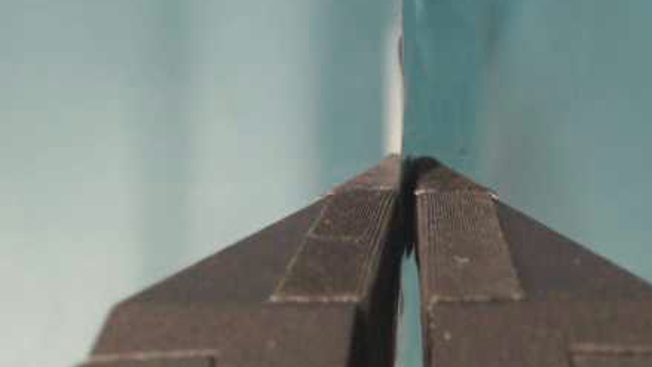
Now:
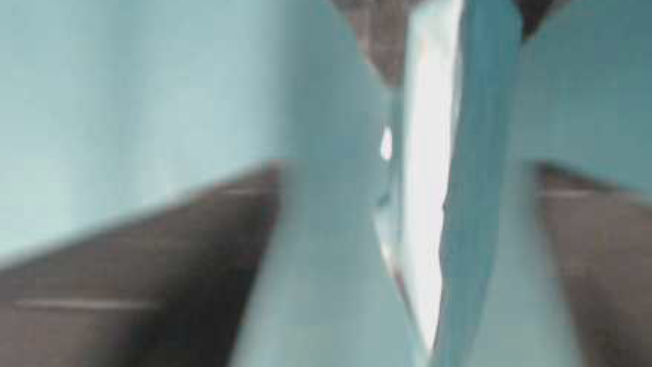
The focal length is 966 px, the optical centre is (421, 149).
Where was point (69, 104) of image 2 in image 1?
[124, 46]
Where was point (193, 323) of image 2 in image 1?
on the gripper
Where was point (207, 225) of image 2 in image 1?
on the gripper
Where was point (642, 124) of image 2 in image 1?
out of view
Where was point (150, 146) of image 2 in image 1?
[198, 84]
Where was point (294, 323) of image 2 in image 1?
hidden
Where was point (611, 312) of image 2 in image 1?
on the gripper
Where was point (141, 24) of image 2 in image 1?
out of view
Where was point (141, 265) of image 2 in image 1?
on the gripper
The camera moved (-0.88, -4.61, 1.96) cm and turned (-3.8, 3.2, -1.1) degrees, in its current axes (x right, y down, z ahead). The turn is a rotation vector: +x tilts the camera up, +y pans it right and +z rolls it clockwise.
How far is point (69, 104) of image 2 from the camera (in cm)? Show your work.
Same point in image 1: (124, 46)
Lens distortion: small
With the camera's turn undone = (124, 46) rotated by (3.8, -3.2, 1.1) degrees = (63, -28)
Shift in y = -28 - 104 = -132 px
Pixels from centre = -28 - 149 = -177 px
Depth = (focal length × move down - pixels from centre × move ahead) / shift = (966 × (-4.61) - (-177) × 1.96) / (-132) = (-4453.26 - (-346.92)) / (-132) = -4106.34 / (-132) = 31.1 cm
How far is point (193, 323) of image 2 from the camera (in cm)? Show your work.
Same point in image 1: it moves with the camera, so can't triangulate
Depth ≈ 11.4 cm
